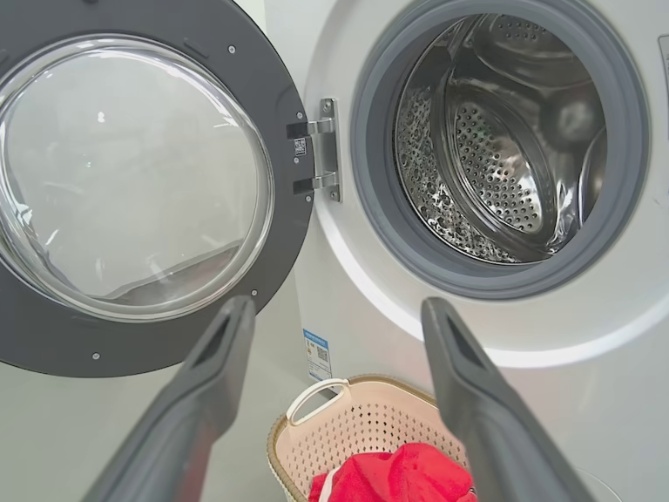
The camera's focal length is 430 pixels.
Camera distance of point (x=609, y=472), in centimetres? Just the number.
44.6
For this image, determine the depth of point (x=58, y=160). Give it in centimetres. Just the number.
40.6
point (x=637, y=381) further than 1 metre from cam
no
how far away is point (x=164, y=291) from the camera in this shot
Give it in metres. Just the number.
0.481
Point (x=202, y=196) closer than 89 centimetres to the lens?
yes
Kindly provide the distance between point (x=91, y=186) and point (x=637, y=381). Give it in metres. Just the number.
0.563
